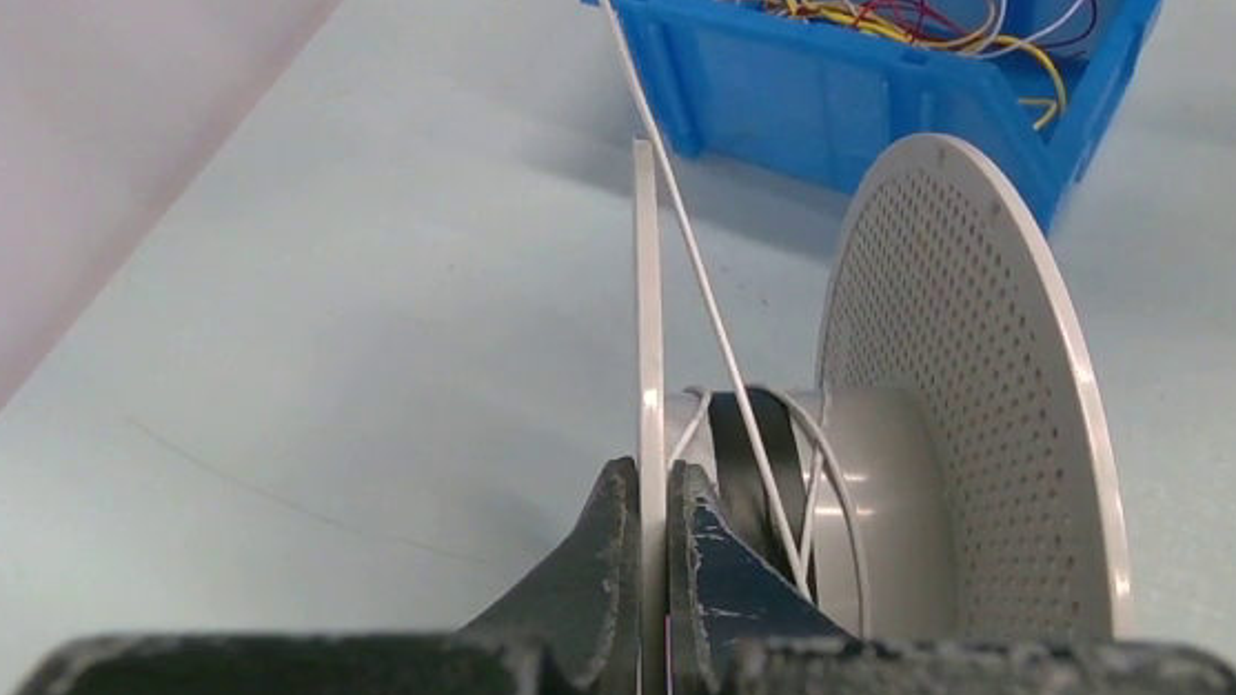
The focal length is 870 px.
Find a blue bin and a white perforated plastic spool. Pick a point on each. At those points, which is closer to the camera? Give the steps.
Blue bin: pixel (779, 94), depth ≈ 41.3 cm
White perforated plastic spool: pixel (953, 314), depth ≈ 17.9 cm
Compare the depths: 17.9 < 41.3
Closer: white perforated plastic spool
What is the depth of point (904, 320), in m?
0.20
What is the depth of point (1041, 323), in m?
0.15
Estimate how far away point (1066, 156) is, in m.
0.37
